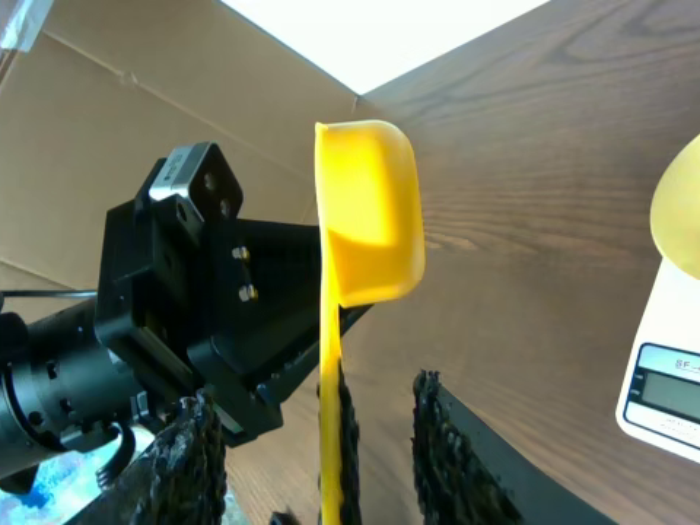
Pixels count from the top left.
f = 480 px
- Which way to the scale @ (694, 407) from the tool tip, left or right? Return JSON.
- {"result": "right"}
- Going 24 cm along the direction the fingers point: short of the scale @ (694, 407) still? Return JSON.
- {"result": false}
